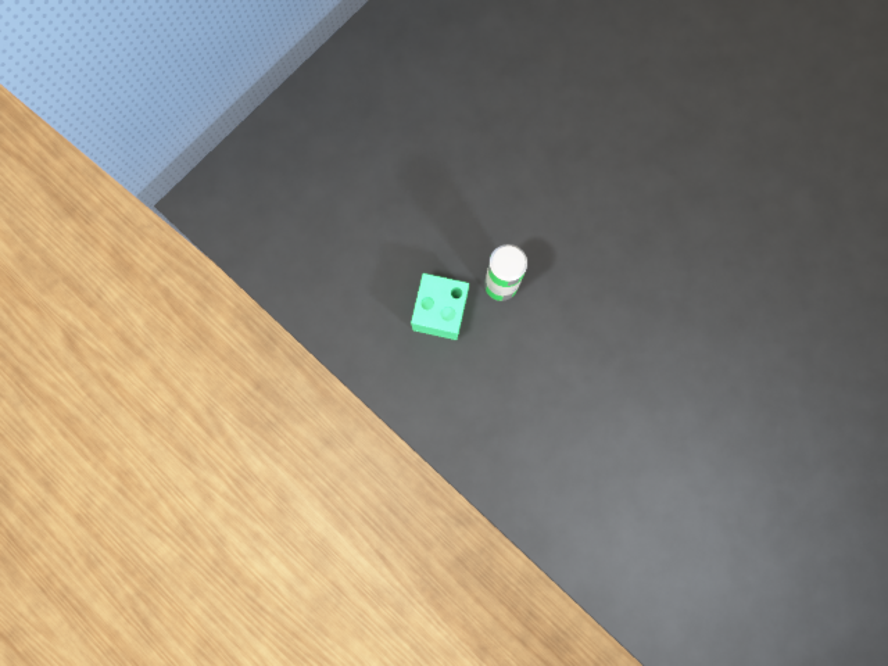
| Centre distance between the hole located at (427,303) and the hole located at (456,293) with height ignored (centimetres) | 5 |
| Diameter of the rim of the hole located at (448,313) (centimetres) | 2 |
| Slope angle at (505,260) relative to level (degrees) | 0 |
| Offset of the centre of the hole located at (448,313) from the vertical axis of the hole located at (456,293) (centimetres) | 3 |
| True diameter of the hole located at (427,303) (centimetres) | 2 |
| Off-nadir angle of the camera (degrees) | 10 |
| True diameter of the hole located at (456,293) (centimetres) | 2 |
